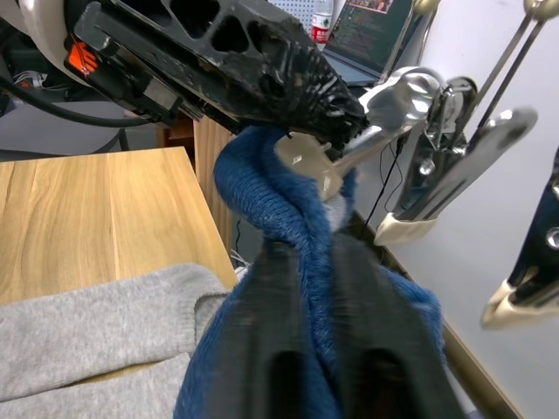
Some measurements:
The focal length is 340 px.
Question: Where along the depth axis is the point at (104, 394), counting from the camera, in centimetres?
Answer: 21.2

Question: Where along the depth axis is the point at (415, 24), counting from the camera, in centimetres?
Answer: 87.9

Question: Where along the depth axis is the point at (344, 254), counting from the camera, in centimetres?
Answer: 8.3

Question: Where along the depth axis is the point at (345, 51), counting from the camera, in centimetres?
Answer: 104.6

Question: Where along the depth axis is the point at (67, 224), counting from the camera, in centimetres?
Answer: 33.8

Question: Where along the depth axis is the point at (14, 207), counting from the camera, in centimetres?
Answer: 35.0

